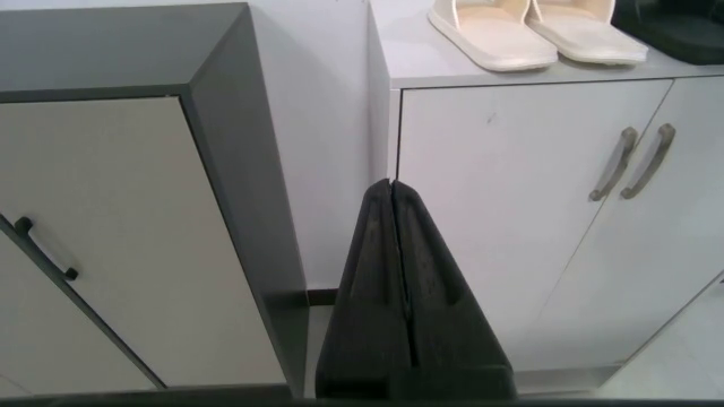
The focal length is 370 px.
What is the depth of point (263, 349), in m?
0.602
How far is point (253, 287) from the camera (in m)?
0.493
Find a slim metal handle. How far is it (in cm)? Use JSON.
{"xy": [668, 131], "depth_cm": 33.7}
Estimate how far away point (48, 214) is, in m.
0.389
